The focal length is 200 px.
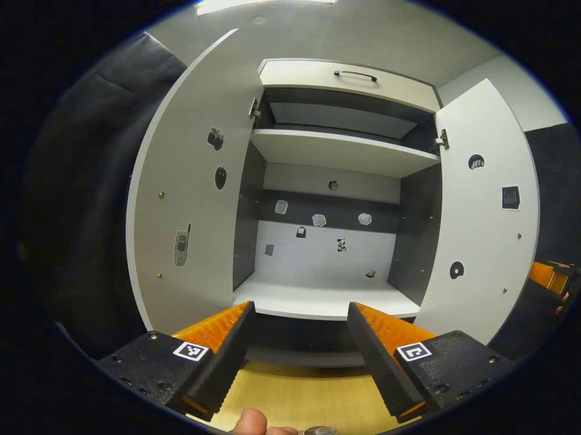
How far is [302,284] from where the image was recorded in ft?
1.829

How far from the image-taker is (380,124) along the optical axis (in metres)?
0.513

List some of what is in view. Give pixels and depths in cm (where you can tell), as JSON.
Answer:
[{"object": "wooden table", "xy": [305, 392]}, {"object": "cabinet", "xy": [336, 150], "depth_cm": 45.5}]

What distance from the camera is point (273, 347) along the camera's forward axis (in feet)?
1.319

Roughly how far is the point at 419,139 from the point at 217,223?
59.4 centimetres

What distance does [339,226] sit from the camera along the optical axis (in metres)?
0.618

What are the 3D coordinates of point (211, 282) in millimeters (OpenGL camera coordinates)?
(-130, -119, -281)

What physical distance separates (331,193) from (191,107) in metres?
0.526

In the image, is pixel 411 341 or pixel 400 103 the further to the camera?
pixel 400 103

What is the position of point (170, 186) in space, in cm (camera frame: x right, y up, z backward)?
(-12.8, 3.7, -17.7)

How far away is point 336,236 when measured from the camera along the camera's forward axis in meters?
0.618

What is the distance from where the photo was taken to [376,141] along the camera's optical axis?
0.371m

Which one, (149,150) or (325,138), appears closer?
(149,150)

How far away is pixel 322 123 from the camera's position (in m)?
0.596

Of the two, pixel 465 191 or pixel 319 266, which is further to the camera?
pixel 319 266

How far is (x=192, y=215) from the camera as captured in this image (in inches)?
8.94

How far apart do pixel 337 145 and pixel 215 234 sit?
0.341 m

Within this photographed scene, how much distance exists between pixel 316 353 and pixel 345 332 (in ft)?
0.488
